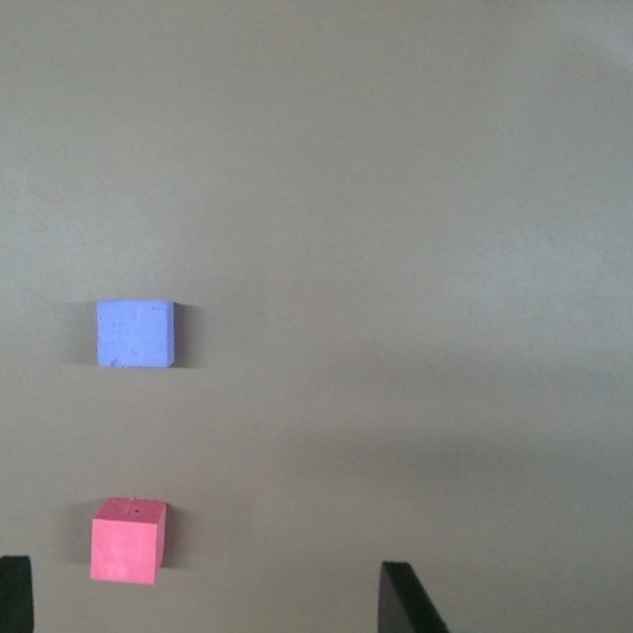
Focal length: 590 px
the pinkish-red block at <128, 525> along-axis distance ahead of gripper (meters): 0.367
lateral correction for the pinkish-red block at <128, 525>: left
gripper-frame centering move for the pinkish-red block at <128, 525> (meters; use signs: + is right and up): [-0.096, -0.112]
